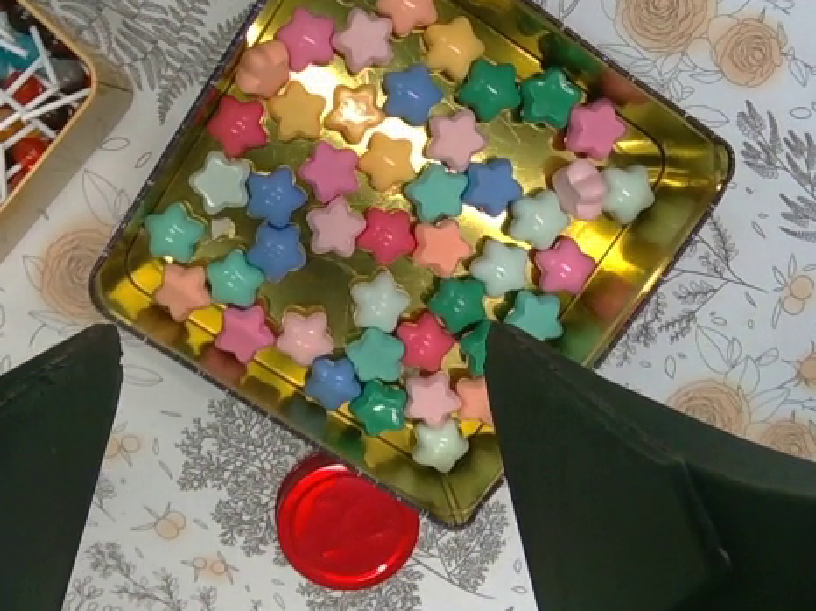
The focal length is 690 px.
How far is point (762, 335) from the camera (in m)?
0.299
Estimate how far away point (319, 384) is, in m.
0.286
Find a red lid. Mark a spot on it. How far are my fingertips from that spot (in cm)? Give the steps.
Where the fingertips would meet: at (302, 339), depth ≈ 14.9 cm
Red lid: at (347, 524), depth ≈ 29.9 cm
Forward = object depth − fingertip depth = 29.9 − 14.9 = 15.0 cm
Right of the fingertips ≈ 1.8 cm
Down from the fingertips ≈ 10.0 cm
Straight-line distance = √(forward² + right² + down²) = √(15.0² + 1.8² + 10.0²) = 18.1 cm
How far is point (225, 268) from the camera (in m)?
0.278
